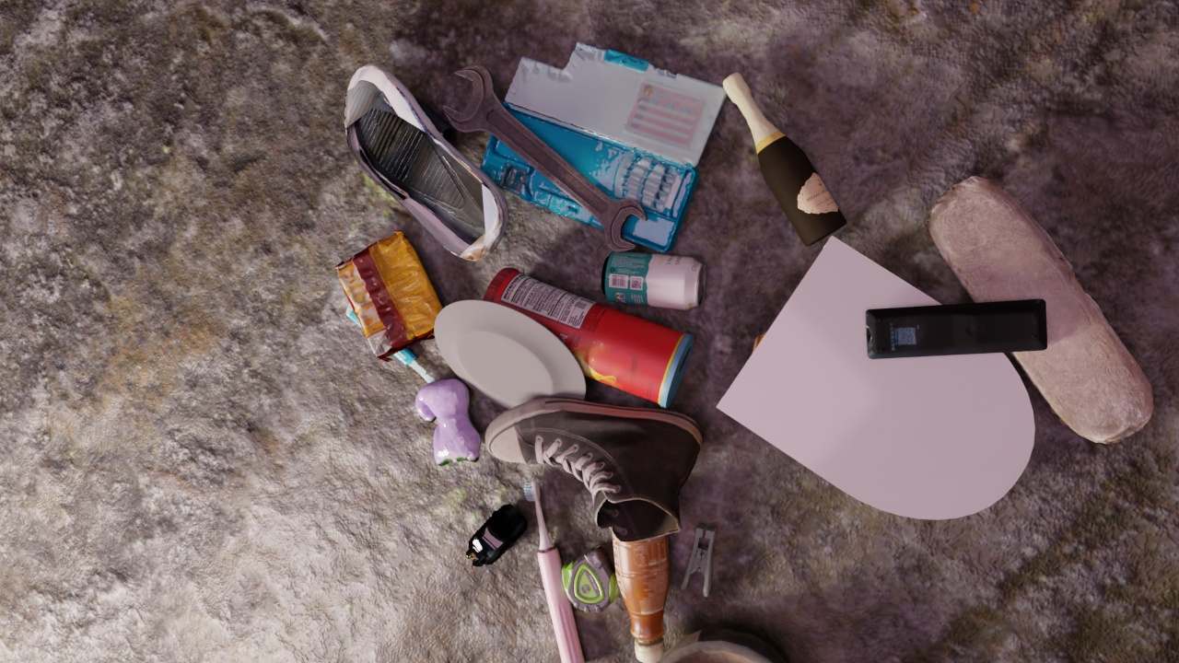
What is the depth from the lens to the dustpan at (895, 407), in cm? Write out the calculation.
Edges: (773, 321), (1015, 483)
Real span across the line of sight ≈ 27.6 cm
Span in pixels = √((1015 - 773)² + (483 - 321)²) = 291 px
Focal length ≈ 850 px
Distance from the camera = focal length · real span / span in pixels = 850 · 27.6 / 291 = 80.6 cm
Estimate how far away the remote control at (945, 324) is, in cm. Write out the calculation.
Edges: (865, 335), (1047, 324)
Real span across the line of sight ≈ 16.1 cm
Span in pixels = √((1047 - 865)² + (335 - 324)²) = 182 px
Distance from the camera = focal length · real span / span in pixels = 850 · 16.1 / 182 = 75.2 cm
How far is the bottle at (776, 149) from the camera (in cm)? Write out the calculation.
Edges: (729, 74), (828, 236)
Real span across the line of sight ≈ 18.6 cm
Span in pixels = √((828 - 729)² + (236 - 74)²) = 190 px
Distance from the camera = focal length · real span / span in pixels = 850 · 18.6 / 190 = 83.2 cm
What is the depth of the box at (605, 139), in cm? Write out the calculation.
Edges: (504, 104), (697, 176)
Real span across the line of sight ≈ 21.6 cm
Span in pixels = √((697 - 504)² + (176 - 104)²) = 206 px
Distance from the camera = focal length · real span / span in pixels = 850 · 21.6 / 206 = 89.1 cm
